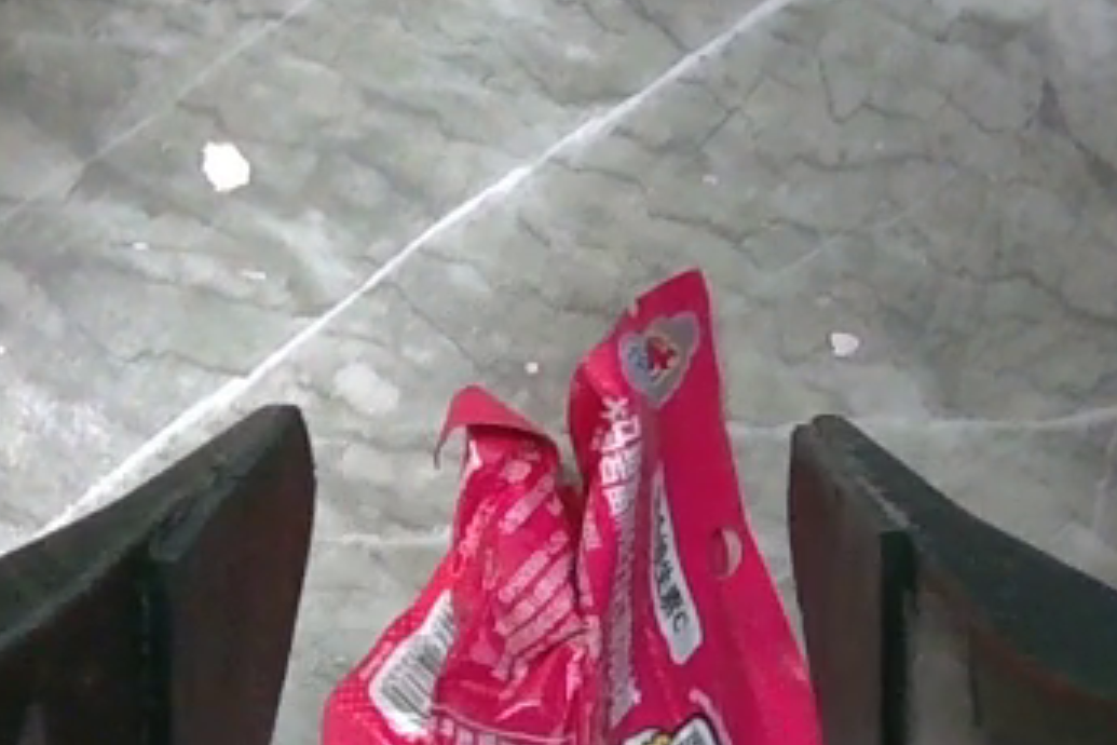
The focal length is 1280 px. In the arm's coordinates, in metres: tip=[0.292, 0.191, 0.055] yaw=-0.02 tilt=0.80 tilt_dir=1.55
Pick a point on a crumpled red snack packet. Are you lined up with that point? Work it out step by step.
Crumpled red snack packet: pixel (577, 633)
Going straight down, the gripper lands at: (575, 410)
Gap right in the image ≈ 0.000 m
Gap up in the image ≈ -0.029 m
Image right, in the arm's axes = (cos(yaw), sin(yaw)) = (cos(-0.02), sin(-0.02)) = (1.000, -0.020)
Image up, in the arm's axes = (-sin(yaw), cos(yaw)) = (0.020, 1.000)
Move = gap right × image right + gap up × image up = 0.000 × (1.000, -0.020) + (-0.029) × (0.020, 1.000) = (-0.001, -0.029) m
New position = tip + move = (0.292, 0.191) + (-0.001, -0.029) = (0.291, 0.162) m
Length of the move = √((-0.001)² + (-0.029)²) = 0.029 m
Lined up (within 0.02 m)? 0.029 ≥ 0.02, so no
